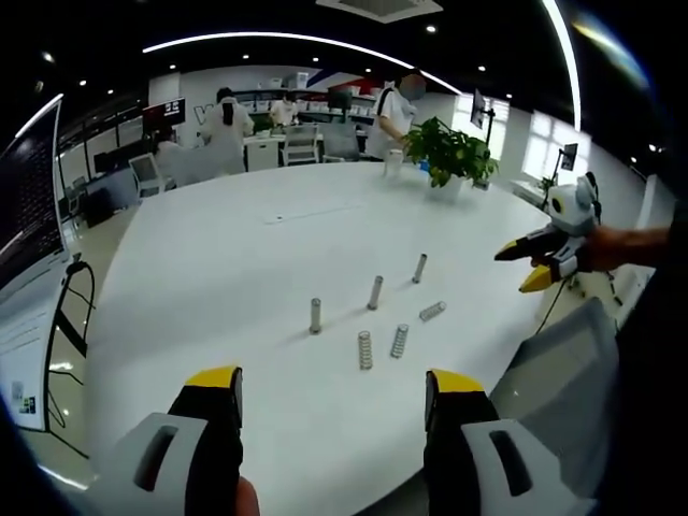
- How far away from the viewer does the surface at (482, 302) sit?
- The surface at (482, 302) sits about 0.368 meters away.
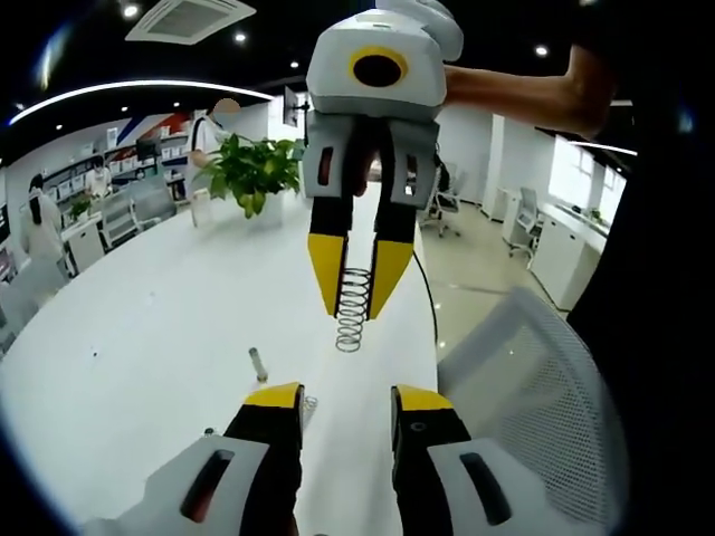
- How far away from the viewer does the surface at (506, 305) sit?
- The surface at (506, 305) sits about 0.238 meters away.
